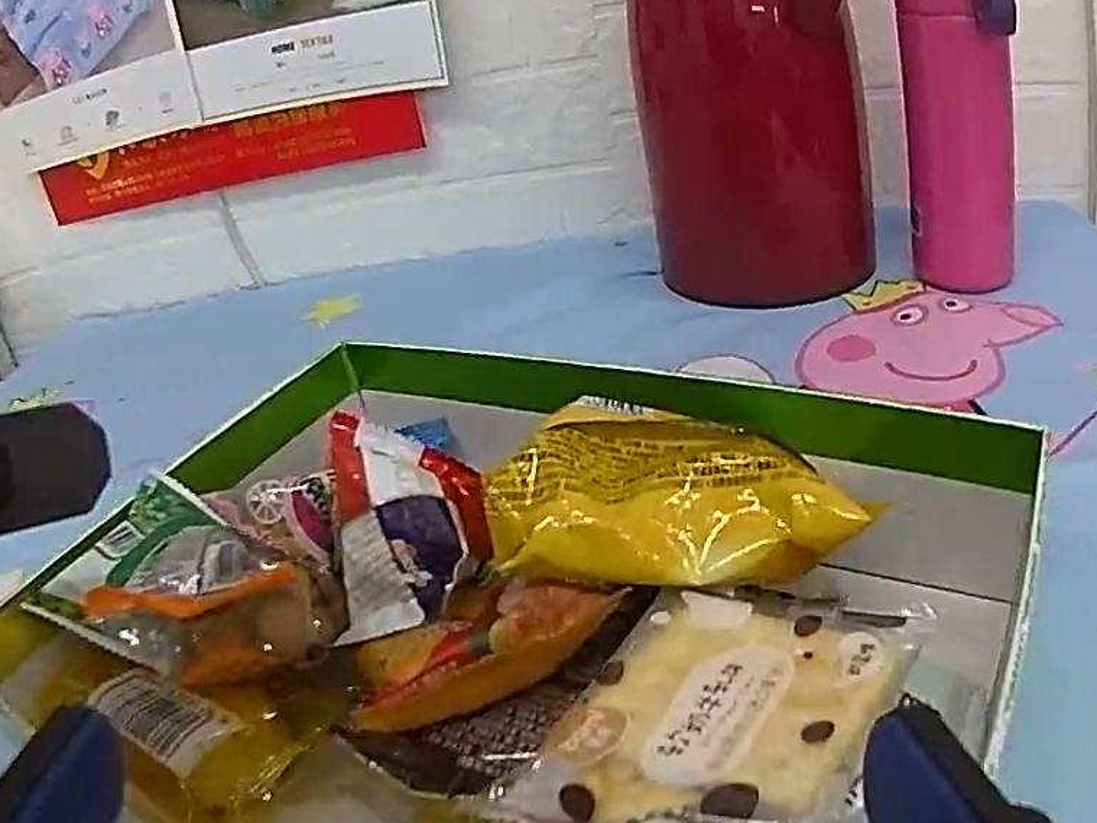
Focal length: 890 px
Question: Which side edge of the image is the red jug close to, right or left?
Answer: right

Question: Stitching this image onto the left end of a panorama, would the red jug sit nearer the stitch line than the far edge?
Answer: yes

